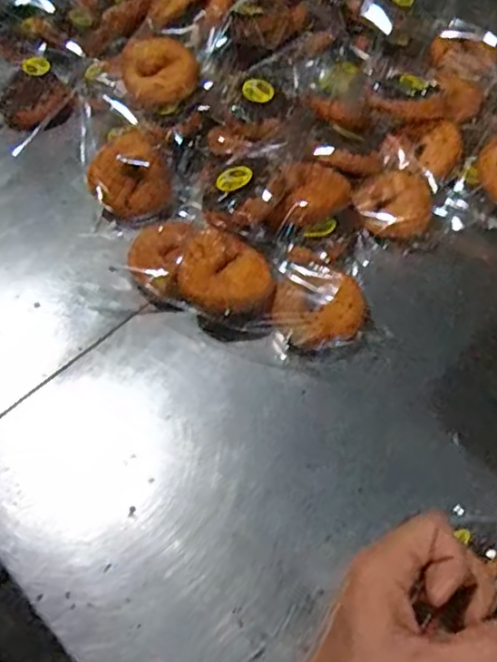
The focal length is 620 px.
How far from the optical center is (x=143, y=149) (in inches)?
27.79

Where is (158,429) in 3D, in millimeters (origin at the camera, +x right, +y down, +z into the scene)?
(-87, 94, 599)

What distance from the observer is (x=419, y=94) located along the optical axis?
2.500ft

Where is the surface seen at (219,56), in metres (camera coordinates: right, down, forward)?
(-0.037, -0.361, 0.781)

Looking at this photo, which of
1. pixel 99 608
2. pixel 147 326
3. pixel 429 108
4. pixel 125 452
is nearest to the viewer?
pixel 99 608

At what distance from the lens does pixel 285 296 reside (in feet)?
2.116

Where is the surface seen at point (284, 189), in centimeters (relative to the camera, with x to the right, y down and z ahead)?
(4.0, -15.6, 67.3)

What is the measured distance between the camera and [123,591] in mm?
530

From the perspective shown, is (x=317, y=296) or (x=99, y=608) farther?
(x=317, y=296)

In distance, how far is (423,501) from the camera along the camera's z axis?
1.957 feet

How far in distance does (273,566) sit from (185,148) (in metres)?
0.481

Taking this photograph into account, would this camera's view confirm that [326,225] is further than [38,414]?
Yes

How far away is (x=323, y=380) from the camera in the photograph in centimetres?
62.8

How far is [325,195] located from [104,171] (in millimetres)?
261

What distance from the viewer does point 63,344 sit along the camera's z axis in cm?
64.9

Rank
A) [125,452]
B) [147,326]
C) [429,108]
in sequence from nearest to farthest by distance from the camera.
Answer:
1. [125,452]
2. [147,326]
3. [429,108]

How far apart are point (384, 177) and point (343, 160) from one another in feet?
0.170

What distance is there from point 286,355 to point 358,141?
281 mm

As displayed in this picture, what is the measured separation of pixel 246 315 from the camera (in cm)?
64.2

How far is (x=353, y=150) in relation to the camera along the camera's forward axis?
717mm

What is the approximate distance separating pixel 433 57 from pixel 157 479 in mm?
706

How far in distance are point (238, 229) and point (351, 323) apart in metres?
0.153
